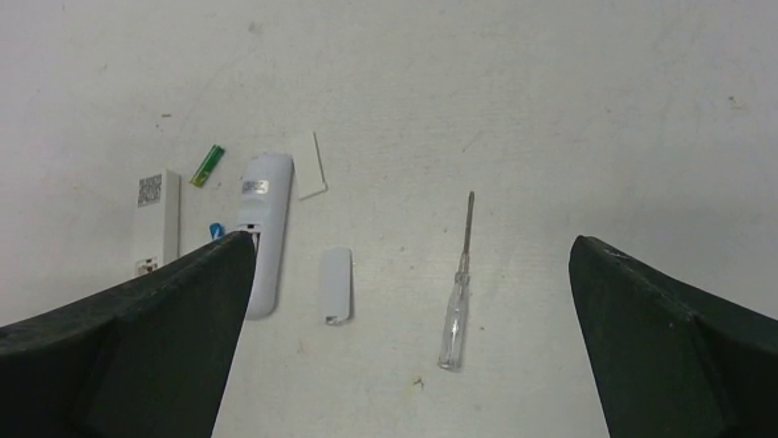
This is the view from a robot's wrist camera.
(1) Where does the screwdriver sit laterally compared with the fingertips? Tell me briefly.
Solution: The left-right offset of the screwdriver with respect to the end effector is 0.032m right.
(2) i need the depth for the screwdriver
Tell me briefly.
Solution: The distance between the lens and the screwdriver is 0.395m.
